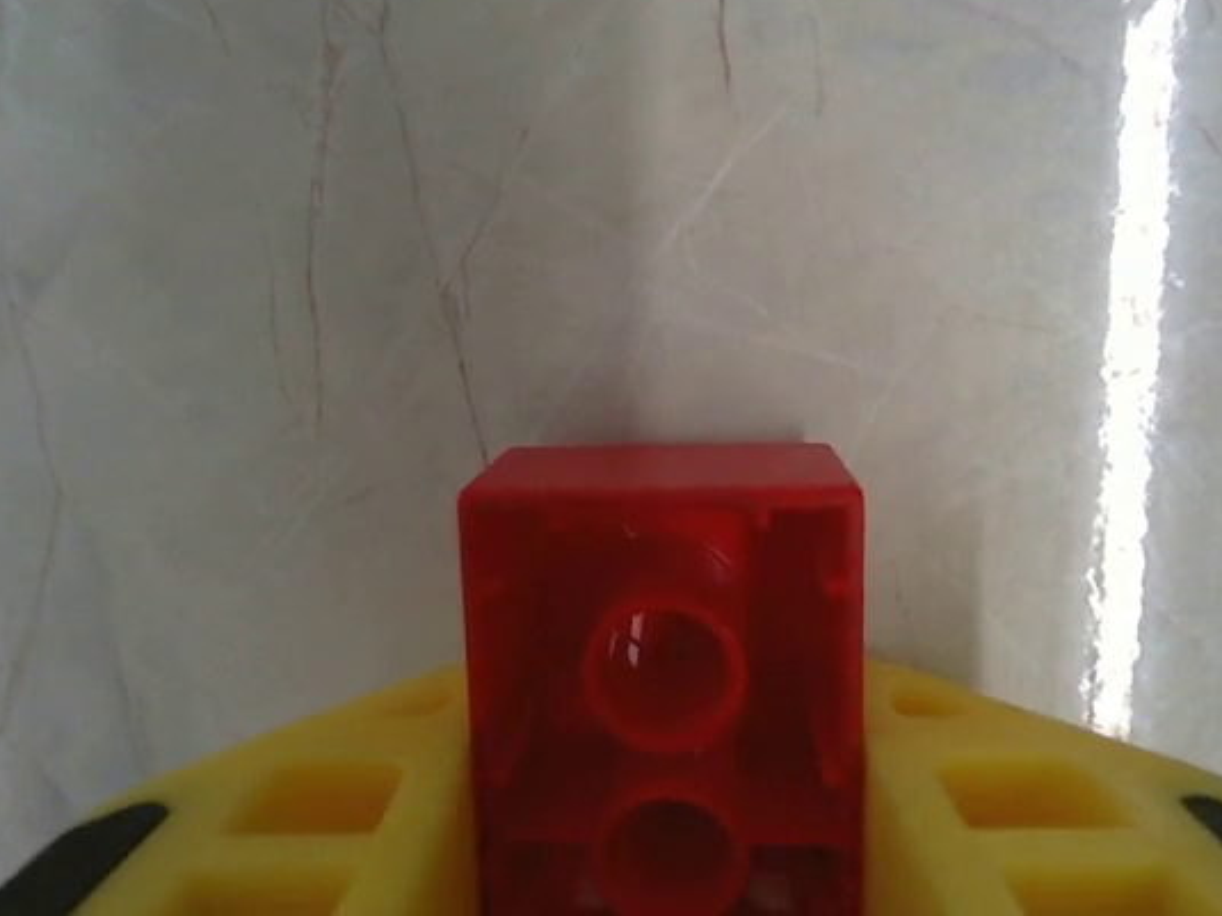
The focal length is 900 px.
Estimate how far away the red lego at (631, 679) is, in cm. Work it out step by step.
True size ~ 3.3 cm
Endpoints: (469, 679), (859, 679)
Apparent size = 859 - 469 = 390 px
Depth = focal length * true size / apparent size = 900 * 3.3 / 390 = 7.6 cm
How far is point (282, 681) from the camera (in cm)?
9.9
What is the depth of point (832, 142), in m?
0.087
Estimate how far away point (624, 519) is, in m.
0.080
